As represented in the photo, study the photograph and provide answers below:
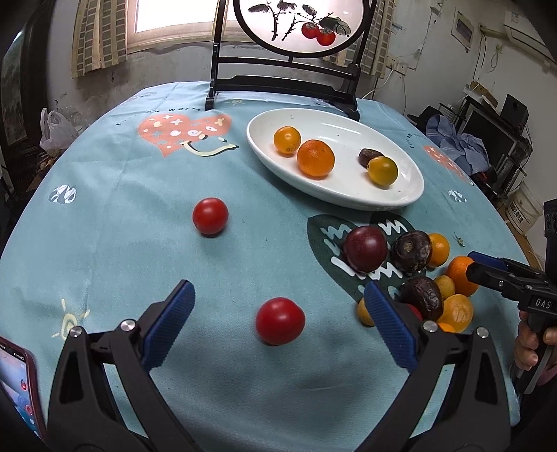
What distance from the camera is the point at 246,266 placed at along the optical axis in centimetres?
16.2

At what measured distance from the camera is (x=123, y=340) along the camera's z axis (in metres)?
0.052

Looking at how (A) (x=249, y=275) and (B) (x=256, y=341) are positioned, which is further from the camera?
(A) (x=249, y=275)

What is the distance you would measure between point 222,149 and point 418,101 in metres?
1.490

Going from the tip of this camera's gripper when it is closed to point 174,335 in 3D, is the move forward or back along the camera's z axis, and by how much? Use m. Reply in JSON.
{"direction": "back", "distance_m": 0.051}

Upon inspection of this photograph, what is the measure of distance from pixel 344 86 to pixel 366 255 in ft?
1.702

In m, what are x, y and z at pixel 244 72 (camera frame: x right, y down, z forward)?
(-0.170, -0.743, 0.873)

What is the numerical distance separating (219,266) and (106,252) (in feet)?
0.343

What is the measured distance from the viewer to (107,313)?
0.108m

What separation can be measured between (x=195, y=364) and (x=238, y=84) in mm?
510

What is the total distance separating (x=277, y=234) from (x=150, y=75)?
3.750 feet

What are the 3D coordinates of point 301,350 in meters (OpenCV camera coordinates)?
(0.015, 0.087, 0.124)

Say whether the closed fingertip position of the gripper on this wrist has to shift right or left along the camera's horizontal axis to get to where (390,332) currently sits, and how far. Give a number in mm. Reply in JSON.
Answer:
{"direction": "right", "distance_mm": 50}

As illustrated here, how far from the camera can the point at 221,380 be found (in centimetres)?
10.1

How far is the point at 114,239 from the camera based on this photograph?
149 mm

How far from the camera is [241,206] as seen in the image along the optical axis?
0.203 m

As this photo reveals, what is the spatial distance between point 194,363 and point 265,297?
0.069 m

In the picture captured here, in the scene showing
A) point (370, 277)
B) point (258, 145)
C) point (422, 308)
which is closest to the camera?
point (422, 308)

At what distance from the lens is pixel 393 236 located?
20.9cm

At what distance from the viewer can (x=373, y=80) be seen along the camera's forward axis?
95.5 cm

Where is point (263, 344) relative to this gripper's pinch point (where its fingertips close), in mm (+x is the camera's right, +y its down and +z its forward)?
(-10, 46, -7)

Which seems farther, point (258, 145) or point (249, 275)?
point (258, 145)

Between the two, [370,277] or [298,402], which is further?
[370,277]

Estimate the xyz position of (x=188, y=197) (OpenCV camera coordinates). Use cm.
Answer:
(-8.9, -2.3, 19.8)

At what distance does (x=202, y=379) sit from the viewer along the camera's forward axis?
9.8 cm

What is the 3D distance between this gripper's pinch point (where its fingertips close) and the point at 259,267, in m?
0.037

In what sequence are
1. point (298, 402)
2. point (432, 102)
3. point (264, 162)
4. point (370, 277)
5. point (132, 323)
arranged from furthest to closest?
point (432, 102) → point (264, 162) → point (370, 277) → point (298, 402) → point (132, 323)
